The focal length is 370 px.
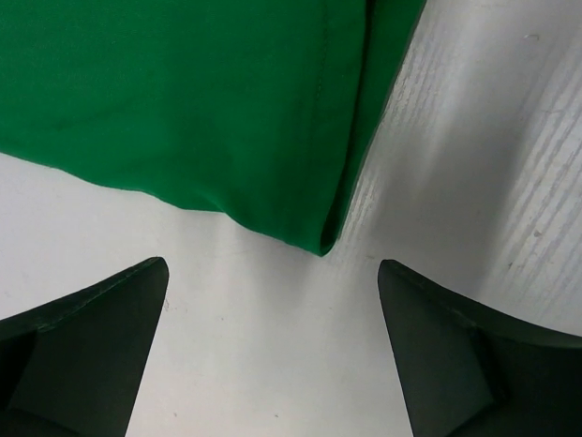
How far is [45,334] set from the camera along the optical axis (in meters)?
0.075

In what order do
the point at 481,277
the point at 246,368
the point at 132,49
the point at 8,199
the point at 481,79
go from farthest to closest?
the point at 8,199 → the point at 246,368 → the point at 132,49 → the point at 481,277 → the point at 481,79

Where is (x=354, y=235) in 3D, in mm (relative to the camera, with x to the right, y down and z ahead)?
(29, 8, 166)

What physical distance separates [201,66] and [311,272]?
10.9 centimetres

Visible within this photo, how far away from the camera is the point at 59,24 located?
0.619 ft

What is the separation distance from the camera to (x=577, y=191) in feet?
0.416

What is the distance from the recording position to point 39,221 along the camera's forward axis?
0.851 feet

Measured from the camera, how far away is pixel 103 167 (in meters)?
0.209

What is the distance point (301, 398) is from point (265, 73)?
0.177m

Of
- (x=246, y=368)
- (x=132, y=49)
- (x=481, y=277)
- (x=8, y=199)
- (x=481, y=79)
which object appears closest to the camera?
(x=481, y=79)

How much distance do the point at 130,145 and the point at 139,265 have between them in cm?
9.1

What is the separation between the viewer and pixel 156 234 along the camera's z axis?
21.6 cm

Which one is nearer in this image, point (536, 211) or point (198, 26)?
point (536, 211)

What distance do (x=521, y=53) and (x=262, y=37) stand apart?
9.3 centimetres

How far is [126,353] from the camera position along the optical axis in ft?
0.366

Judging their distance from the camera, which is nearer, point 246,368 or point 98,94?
point 98,94

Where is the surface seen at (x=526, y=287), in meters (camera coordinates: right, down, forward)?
(0.093, 0.027, 0.144)

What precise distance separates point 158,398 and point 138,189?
167 mm

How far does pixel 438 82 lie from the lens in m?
0.133

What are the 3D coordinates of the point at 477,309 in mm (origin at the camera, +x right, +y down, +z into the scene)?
(46, 23, 90)

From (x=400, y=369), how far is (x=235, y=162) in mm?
112

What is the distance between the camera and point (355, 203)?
0.528 feet

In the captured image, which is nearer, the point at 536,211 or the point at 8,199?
the point at 536,211
